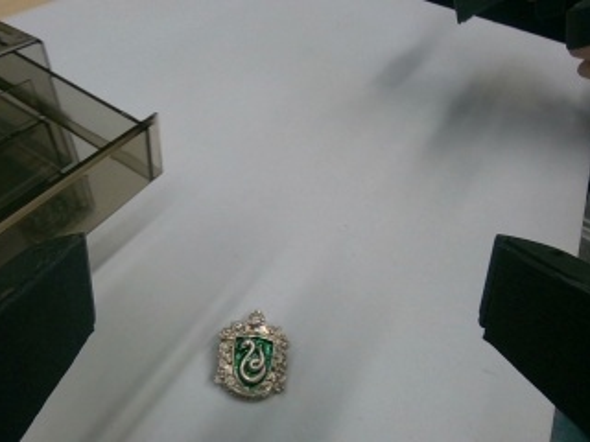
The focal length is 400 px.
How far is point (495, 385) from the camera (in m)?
0.197
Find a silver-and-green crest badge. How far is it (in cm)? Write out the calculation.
Position in the image: (255, 343)
Edges: (248, 398), (253, 312)
Span in the image = sqrt((253 - 248)^2 + (398 - 312)^2) = 86 px
Physical span: about 3.8 cm
Distance from the camera = focal length * physical span / span in the image = 400 * 3.8 / 86 = 17.7 cm
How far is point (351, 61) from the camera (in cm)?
38.2
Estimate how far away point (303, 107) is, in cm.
32.8
